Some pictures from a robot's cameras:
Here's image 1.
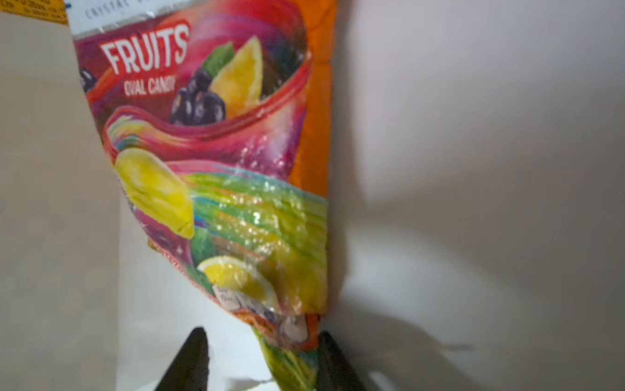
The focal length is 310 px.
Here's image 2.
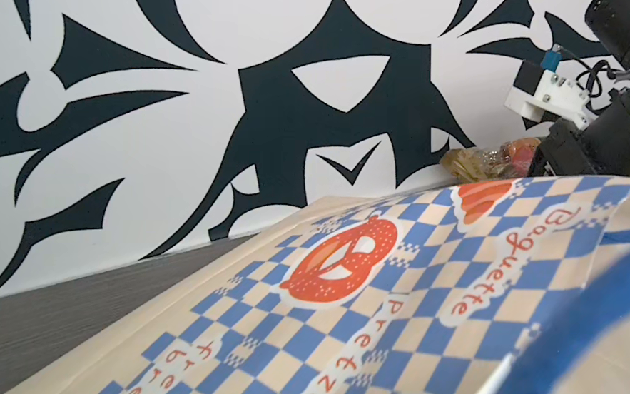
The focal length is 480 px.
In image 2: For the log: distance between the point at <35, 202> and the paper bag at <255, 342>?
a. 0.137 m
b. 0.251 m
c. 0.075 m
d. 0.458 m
d. 0.458 m
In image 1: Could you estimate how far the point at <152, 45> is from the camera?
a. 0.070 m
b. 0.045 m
a. 0.070 m
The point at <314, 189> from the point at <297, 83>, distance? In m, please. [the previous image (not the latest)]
0.024 m.
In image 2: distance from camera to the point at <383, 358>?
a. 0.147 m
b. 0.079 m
a. 0.147 m
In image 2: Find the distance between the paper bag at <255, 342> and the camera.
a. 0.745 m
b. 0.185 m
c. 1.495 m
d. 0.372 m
b. 0.185 m
